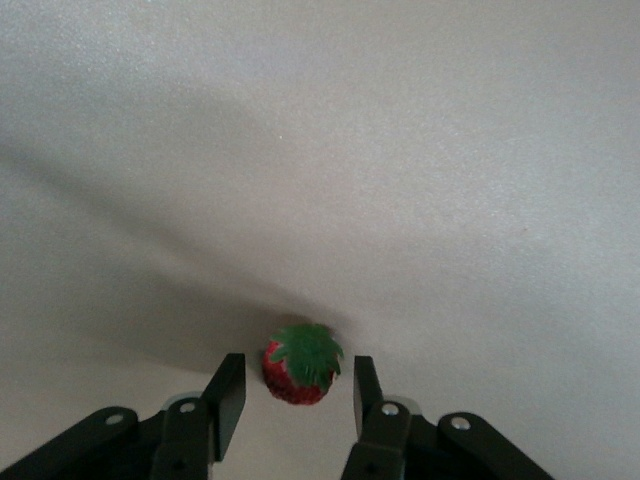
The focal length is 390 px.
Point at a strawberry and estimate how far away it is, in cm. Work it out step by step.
Location: (301, 365)
Edge pixels: (287, 400), (317, 324)
Size in pixels = √((317 - 287)² + (400 - 324)²) = 82 px
Real size ≈ 3.2 cm
Depth = focal length × real size / size in pixels = 390 × 3.2 / 82 = 15.2 cm
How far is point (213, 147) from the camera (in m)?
0.15
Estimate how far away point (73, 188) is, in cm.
14.7
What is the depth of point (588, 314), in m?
0.18
